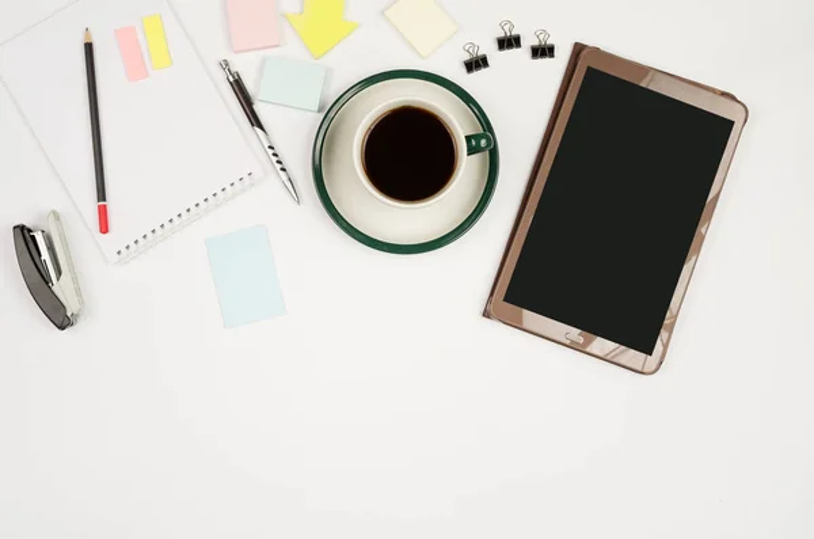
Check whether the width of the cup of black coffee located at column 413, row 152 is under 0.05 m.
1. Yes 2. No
2
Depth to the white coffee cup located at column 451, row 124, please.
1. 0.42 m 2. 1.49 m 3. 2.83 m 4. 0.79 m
4
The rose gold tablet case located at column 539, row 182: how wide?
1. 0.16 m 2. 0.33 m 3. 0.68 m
1
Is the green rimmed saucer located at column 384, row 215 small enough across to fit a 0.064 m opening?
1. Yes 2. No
2
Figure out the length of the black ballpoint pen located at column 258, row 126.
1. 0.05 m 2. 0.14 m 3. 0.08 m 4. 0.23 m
2
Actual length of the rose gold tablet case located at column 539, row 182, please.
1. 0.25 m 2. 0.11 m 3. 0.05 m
1
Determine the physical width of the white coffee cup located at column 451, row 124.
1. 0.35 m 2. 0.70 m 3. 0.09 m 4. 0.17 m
3
